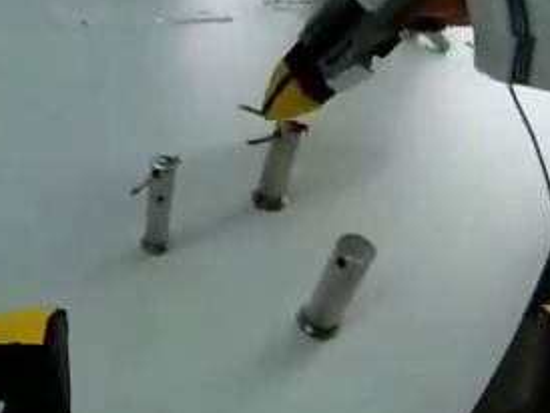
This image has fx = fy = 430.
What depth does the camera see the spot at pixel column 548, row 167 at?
0.50 meters
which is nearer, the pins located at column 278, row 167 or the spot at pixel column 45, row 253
The spot at pixel column 45, row 253
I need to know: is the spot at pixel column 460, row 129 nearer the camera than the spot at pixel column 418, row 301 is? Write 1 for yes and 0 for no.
0
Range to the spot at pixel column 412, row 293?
0.28 meters
